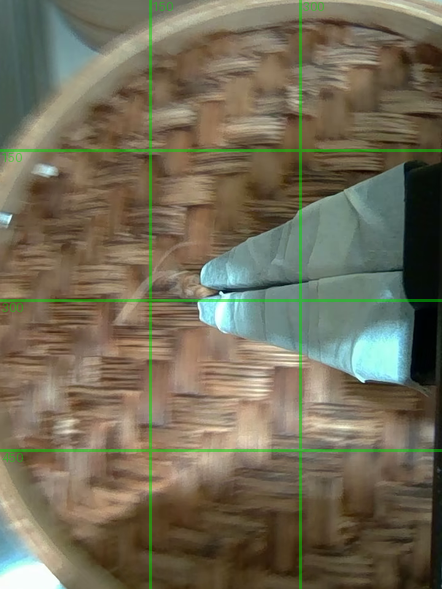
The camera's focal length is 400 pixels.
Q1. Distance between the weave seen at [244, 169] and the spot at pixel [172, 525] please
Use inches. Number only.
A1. 5.7

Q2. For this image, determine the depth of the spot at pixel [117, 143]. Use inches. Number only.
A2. 7.4

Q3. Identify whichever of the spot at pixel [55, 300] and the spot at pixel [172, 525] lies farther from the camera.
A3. spot at pixel [55, 300]

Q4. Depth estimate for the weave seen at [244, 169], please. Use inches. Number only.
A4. 6.6

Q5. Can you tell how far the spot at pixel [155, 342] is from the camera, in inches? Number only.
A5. 6.4

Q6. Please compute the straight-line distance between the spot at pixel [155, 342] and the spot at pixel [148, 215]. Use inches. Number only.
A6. 2.2

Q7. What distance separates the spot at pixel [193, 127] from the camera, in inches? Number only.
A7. 7.1

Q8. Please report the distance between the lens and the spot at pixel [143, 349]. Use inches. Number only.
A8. 6.4

